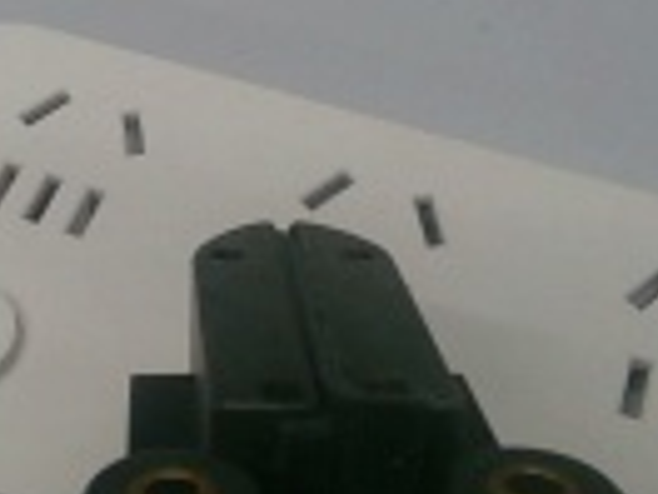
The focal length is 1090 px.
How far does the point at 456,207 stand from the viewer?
147mm

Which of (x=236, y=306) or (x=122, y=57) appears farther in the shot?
(x=122, y=57)

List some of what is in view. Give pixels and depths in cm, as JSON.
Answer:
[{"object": "white power strip", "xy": [500, 321], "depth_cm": 13.8}]

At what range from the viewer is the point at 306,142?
15.2 centimetres

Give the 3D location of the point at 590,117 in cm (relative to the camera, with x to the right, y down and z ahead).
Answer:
(4.5, -2.3, 19.8)

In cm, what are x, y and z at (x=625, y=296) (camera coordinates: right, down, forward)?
(3.6, 0.6, 14.1)

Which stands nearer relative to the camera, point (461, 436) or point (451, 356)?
point (461, 436)

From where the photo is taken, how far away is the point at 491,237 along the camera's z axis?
14.5 cm

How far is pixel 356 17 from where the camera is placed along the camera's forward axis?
208mm

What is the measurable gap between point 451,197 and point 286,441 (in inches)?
3.04

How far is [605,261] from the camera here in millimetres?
144

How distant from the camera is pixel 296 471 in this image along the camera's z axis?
0.252 ft

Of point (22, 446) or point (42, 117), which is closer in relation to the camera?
point (22, 446)

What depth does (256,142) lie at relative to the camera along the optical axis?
0.498 ft

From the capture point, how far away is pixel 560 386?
13.4 cm

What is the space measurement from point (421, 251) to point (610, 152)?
0.06 m

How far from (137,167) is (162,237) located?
0.040 ft
